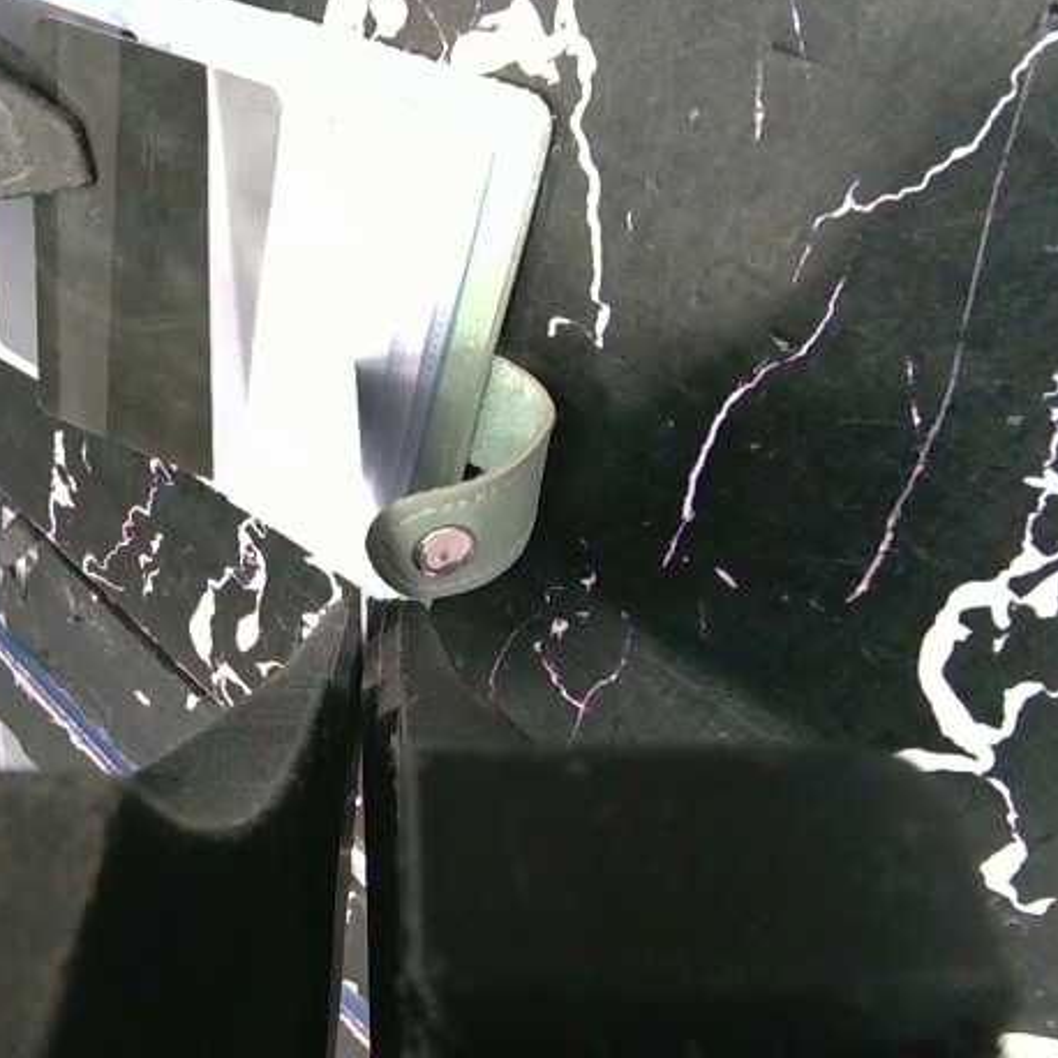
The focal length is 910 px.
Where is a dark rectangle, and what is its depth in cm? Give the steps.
Location: (123, 243)
Edges: (119, 36), (125, 445)
Span in pixels = √((125 − 119)² + (445 − 36)²) = 409 px
True span ≈ 8.6 cm
Distance from the camera = focal length × true span / span in pixels = 910 × 8.6 / 409 = 19.1 cm
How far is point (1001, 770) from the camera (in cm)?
13.3
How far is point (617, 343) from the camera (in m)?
0.144
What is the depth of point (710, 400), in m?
0.138
